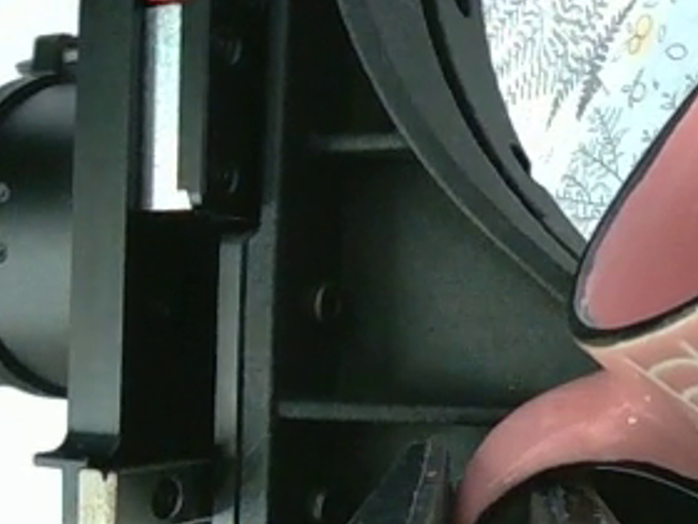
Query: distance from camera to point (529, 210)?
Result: ~0.161 meters.
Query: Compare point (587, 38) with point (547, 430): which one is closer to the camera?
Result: Point (547, 430).
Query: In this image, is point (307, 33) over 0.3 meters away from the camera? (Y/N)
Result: N.
